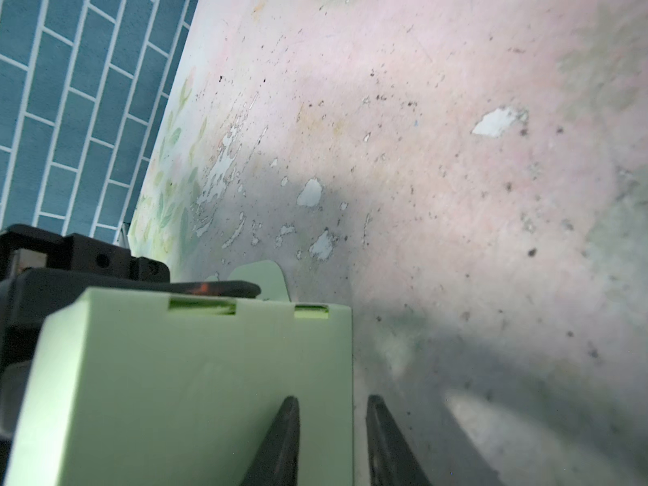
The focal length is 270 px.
the point at <582, 279> depth from viewpoint = 7.8cm.
nearer the camera, the point at <51, 209> or the point at <280, 70> = The point at <280, 70>.
closer: the point at <477, 341> or the point at <72, 77> = The point at <477, 341>.
depth of the point at <499, 405> = 8.5cm.
the point at <49, 77> distance from the point at <72, 77> = 3.0cm.
the point at <582, 279> distance from the point at <280, 70> = 23.5cm.
